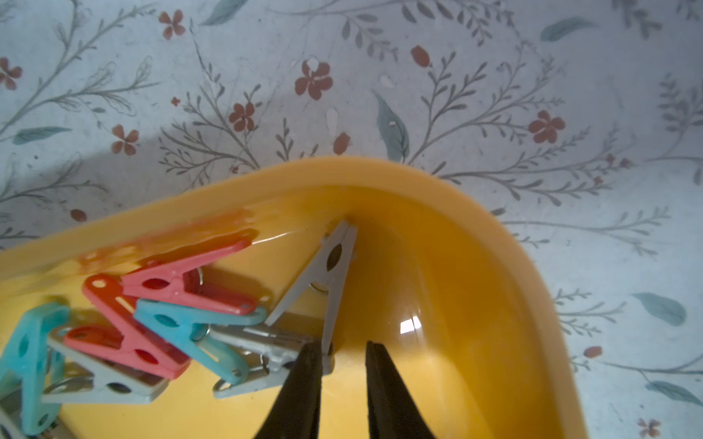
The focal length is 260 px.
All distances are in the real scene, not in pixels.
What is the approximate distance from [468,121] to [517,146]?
0.080ft

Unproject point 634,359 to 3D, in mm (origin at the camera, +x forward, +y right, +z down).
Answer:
(127, 133, 62)

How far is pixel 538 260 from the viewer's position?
0.401 feet

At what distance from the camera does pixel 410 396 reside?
0.233ft

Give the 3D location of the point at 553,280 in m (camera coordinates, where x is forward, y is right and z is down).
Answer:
(0.123, 0.094, 0.026)

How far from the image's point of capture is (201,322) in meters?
0.111

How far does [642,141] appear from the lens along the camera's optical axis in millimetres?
117

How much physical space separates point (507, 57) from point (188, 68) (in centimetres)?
14.4

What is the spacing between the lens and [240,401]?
0.127m

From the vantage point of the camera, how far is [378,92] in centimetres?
11.5

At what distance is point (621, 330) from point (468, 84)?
0.422 ft

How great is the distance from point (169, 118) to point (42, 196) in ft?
0.246

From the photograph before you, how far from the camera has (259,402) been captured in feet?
0.417

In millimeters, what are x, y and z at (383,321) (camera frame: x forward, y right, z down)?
(122, 15, 44)

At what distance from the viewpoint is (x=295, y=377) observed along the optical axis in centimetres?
7.6

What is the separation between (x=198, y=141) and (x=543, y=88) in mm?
158

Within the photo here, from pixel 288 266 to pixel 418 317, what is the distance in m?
0.064

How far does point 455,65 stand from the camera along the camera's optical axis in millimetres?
114
